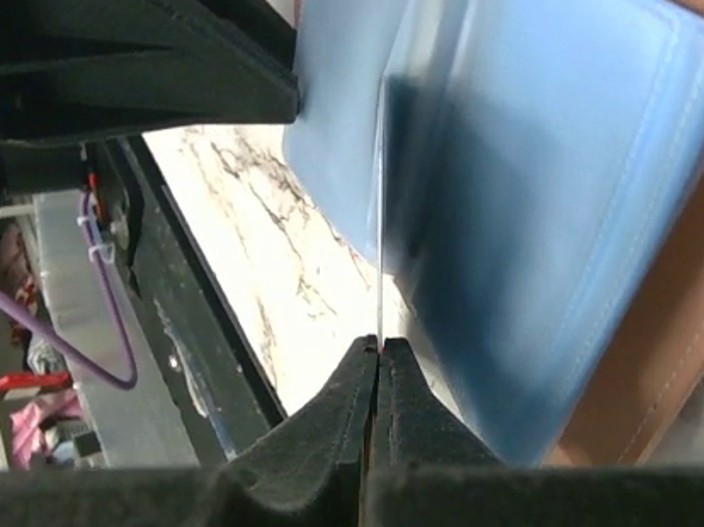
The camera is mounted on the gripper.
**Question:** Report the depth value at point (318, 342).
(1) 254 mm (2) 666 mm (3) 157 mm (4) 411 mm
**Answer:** (1) 254 mm

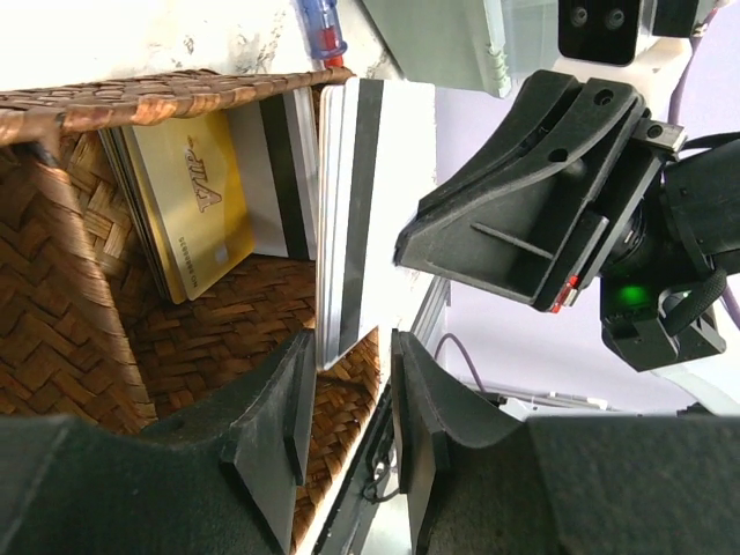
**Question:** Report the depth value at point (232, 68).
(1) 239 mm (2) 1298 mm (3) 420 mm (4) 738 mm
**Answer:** (1) 239 mm

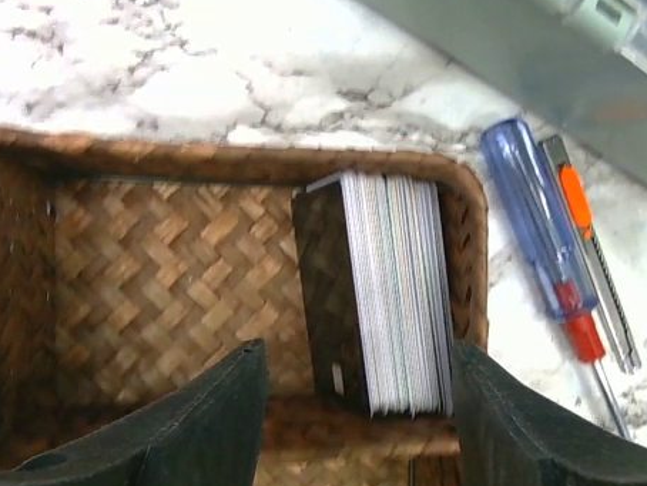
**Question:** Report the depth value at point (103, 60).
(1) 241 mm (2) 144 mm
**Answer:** (1) 241 mm

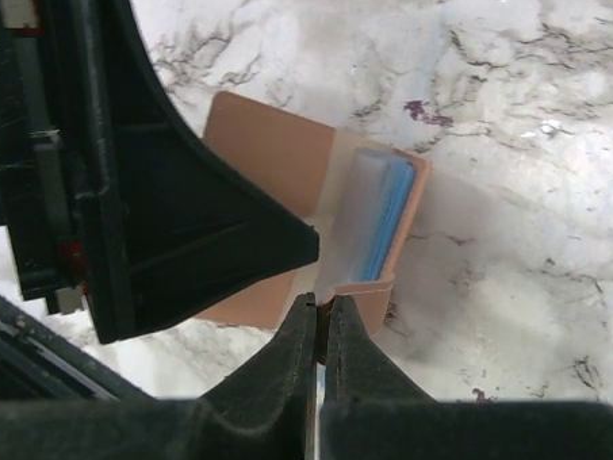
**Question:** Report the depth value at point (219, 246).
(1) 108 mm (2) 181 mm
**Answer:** (2) 181 mm

